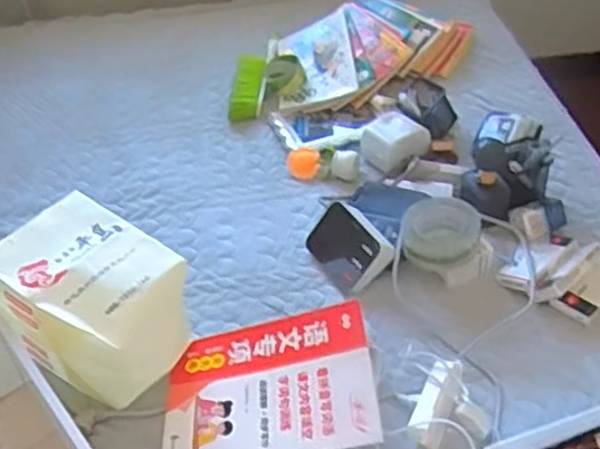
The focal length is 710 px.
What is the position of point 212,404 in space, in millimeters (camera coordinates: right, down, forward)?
(-119, 247, 978)

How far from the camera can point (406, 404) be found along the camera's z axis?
3.137ft

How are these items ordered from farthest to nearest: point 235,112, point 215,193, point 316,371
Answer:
point 235,112 → point 215,193 → point 316,371

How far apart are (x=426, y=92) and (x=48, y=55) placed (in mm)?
880

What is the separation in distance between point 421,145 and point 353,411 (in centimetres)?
56.9

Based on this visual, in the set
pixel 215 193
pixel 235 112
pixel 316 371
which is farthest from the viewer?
pixel 235 112

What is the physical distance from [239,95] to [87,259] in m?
0.599

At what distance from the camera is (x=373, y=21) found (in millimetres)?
1523

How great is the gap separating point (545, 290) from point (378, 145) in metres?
0.418

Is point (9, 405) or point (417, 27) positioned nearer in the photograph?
point (9, 405)

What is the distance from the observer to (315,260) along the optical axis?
1.175m

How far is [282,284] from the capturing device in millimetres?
1147

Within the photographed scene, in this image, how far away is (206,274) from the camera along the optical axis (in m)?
1.167

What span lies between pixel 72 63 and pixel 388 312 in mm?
986

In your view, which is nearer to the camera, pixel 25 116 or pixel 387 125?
pixel 387 125

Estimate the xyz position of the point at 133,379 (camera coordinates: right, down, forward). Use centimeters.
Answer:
(-22.5, 21.0, 97.0)

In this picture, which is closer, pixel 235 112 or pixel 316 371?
pixel 316 371

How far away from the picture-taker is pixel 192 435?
0.950 metres

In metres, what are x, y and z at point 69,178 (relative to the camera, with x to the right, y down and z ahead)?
(-0.432, -0.087, 1.354)

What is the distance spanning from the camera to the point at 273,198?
1.291 metres

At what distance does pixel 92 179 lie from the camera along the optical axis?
4.392ft

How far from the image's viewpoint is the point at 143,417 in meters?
0.986

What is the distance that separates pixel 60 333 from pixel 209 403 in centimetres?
22.2
